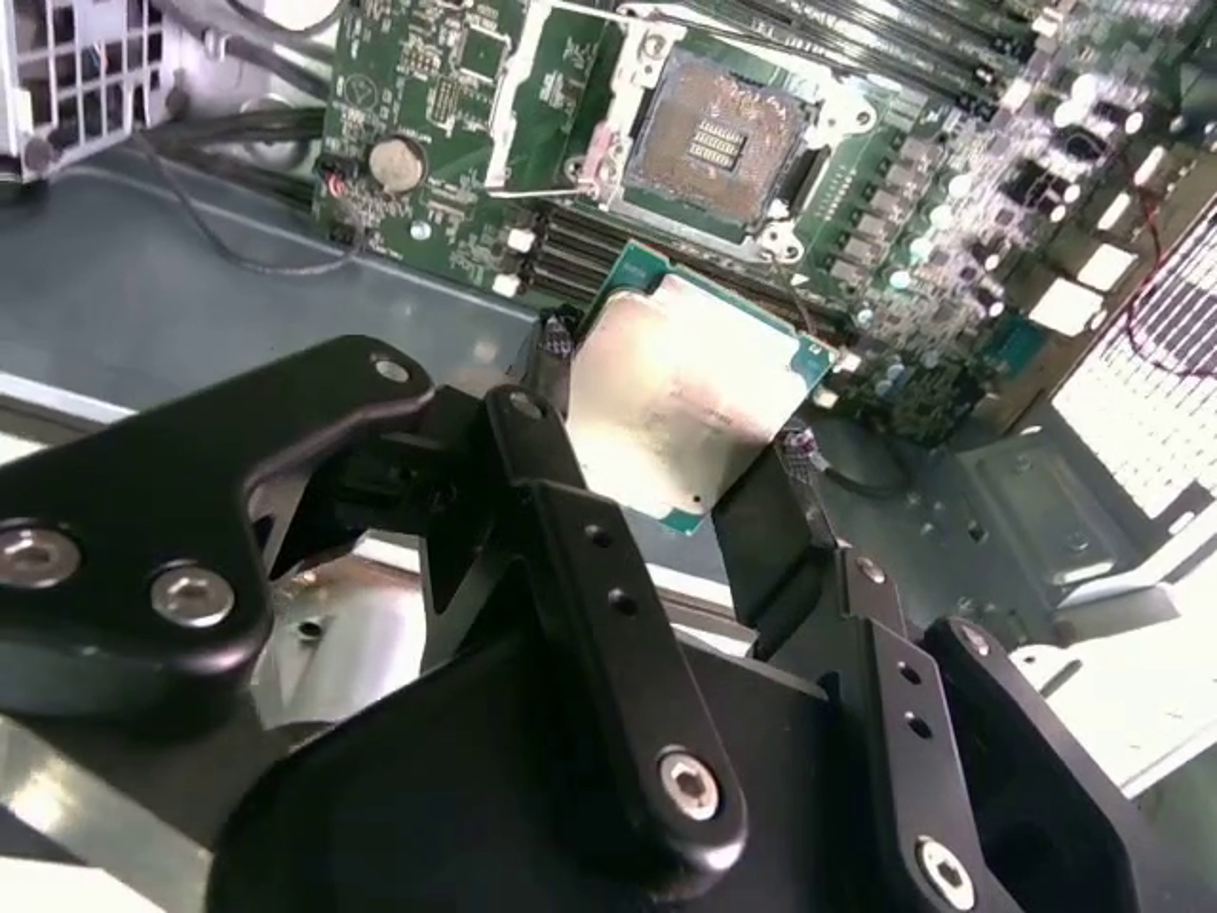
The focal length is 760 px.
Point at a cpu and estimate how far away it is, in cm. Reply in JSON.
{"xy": [695, 371], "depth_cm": 14.7}
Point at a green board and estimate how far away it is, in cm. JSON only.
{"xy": [428, 86], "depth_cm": 27.8}
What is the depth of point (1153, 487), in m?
0.247
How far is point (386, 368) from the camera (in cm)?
10.7
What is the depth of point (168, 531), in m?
0.067
